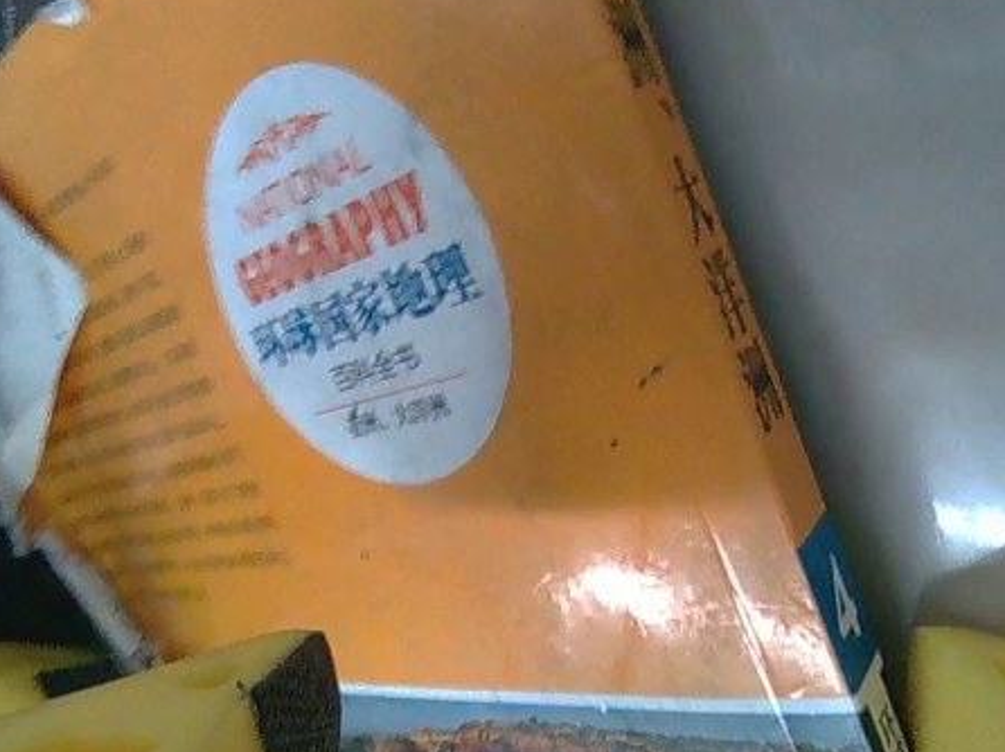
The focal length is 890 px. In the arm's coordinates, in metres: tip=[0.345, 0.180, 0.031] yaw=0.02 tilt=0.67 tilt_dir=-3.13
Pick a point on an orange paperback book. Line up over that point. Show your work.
Orange paperback book: pixel (422, 386)
Going straight down, the gripper lands at: (638, 654)
Gap right in the picture ~ -0.030 m
Gap up in the picture ~ 0.025 m
Picture right, in the arm's axes = (cos(yaw), sin(yaw)) = (cos(0.02), sin(0.02)) = (1.000, 0.020)
Picture up, in the arm's axes = (-sin(yaw), cos(yaw)) = (-0.020, 1.000)
Move = gap right * picture right + gap up * picture up = -0.030 * (1.000, 0.020) + 0.025 * (-0.020, 1.000) = (-0.030, 0.024) m
Goal = tip + move = (0.345, 0.180) + (-0.030, 0.024) = (0.315, 0.204) m
Distance to move = sqrt((-0.030)**2 + 0.024**2) = 0.038 m
Lined up before the move (within 0.02 m)? 0.038 >= 0.02, so no
